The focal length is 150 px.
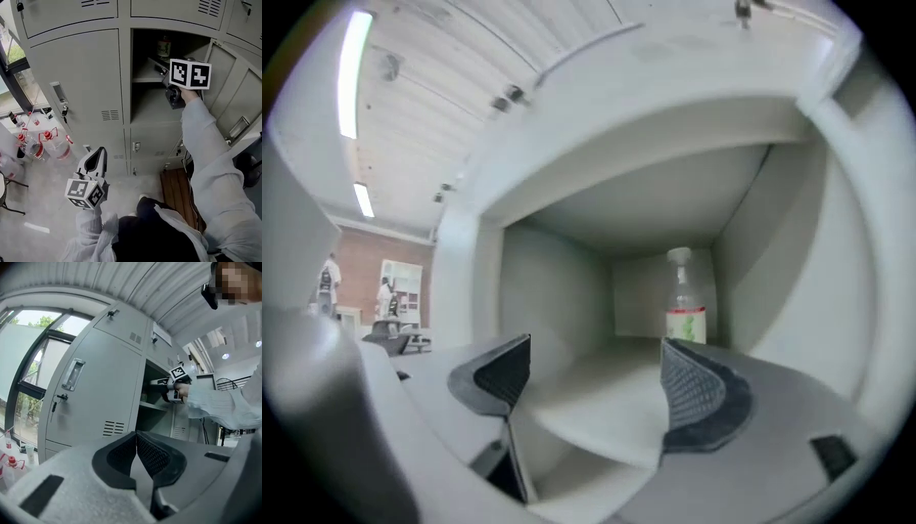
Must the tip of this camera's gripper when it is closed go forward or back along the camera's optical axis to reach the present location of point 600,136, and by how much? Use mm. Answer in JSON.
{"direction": "back", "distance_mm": 40}

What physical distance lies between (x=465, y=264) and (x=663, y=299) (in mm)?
430

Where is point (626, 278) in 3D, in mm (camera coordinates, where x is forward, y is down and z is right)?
(456, 53, 102)

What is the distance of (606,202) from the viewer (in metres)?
0.181

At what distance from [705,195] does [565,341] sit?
0.305m

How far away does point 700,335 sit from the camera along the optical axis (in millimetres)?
186

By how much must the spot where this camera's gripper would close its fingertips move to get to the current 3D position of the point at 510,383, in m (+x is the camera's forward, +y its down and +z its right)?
(-0.035, 0.020, -0.042)

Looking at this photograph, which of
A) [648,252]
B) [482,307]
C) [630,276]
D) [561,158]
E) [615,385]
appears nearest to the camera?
[561,158]

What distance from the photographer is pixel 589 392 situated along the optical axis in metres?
0.164

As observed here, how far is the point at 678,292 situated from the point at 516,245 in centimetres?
25.0

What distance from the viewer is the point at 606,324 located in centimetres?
40.2

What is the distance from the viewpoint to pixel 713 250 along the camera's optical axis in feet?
1.034

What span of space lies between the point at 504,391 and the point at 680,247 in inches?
10.62

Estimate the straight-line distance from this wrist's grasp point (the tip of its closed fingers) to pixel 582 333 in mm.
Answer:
215

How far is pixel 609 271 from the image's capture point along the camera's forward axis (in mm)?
458

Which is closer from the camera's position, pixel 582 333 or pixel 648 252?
pixel 582 333

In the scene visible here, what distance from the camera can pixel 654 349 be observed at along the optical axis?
0.304m

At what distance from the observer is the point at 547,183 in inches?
3.80

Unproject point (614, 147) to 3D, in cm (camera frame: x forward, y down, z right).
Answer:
(7.1, -6.1, 1.2)

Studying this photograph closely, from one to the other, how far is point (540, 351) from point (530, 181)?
0.724 ft

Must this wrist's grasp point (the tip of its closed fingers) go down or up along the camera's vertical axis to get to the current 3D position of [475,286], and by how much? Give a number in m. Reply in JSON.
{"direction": "up", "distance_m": 0.030}

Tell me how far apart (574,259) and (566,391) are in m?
0.225

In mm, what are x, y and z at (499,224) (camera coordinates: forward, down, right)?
(141, -37, -95)

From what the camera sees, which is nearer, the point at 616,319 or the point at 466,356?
the point at 466,356

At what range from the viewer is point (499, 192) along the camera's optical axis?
0.371 feet

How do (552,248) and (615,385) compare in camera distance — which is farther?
(552,248)

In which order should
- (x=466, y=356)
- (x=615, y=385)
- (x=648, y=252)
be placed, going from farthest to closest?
(x=648, y=252), (x=615, y=385), (x=466, y=356)
